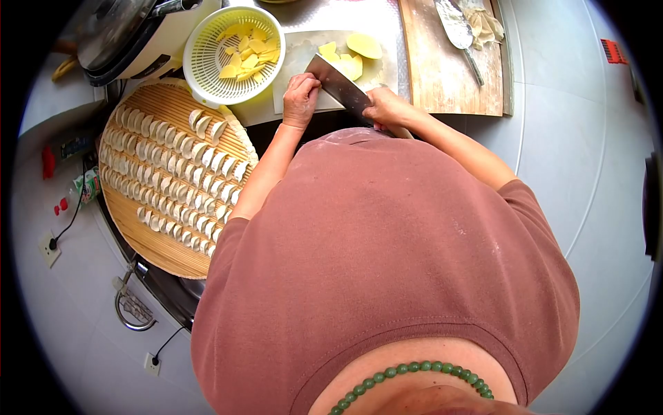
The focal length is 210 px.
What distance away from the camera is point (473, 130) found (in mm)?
687

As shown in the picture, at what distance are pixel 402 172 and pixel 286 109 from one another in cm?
29.8

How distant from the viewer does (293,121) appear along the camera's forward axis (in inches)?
15.57

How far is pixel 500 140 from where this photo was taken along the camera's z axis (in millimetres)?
550

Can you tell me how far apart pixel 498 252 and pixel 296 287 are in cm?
16.8

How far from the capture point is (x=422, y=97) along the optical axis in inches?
17.55

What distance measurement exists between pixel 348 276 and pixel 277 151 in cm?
30.8

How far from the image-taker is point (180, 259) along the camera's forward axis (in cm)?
54.1

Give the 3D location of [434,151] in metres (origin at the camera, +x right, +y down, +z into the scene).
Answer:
(0.106, -0.060, 0.208)

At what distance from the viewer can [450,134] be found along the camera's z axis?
0.972ft

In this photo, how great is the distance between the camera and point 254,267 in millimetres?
189

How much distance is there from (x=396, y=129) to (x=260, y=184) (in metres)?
0.283

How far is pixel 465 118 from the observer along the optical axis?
0.701 metres

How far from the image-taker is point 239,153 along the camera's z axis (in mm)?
435

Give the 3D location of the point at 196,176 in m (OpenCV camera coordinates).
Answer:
(-0.334, -0.073, 0.424)

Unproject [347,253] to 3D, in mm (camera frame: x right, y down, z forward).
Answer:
(8, 37, 167)

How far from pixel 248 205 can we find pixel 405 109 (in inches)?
12.10

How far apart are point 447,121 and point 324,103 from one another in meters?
0.587
